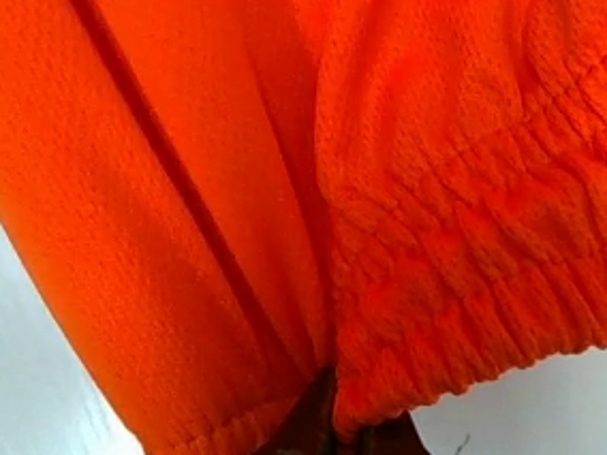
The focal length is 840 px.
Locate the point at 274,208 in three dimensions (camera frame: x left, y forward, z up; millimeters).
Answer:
(5, 148, 3)

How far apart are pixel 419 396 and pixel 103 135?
0.224 feet

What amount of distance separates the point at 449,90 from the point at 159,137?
49 millimetres

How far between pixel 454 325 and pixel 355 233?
0.89 inches

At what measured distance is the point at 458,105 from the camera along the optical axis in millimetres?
137

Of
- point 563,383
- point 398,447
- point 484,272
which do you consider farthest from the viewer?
point 563,383

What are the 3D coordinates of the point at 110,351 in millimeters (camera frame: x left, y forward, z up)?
(33, 149, -22)

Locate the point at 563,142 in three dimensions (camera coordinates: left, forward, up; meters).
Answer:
(-0.042, 0.132, 0.014)

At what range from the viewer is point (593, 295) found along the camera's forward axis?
0.413 ft

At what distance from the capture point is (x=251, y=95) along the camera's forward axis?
0.15m

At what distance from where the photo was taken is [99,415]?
19.6 centimetres

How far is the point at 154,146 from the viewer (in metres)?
0.15

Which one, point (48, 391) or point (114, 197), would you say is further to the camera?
point (48, 391)

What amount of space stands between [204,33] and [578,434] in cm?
12.6

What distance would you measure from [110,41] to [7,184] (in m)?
0.03

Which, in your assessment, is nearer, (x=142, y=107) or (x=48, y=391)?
(x=142, y=107)

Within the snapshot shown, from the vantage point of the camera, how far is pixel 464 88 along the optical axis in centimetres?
13.7

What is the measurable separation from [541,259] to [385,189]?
2.8 centimetres

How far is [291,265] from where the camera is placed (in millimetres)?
148

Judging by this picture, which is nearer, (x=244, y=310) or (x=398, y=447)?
(x=398, y=447)

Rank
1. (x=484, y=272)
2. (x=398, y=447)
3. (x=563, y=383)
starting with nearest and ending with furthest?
(x=398, y=447) < (x=484, y=272) < (x=563, y=383)

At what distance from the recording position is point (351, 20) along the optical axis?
0.14 meters

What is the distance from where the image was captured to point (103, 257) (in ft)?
0.48
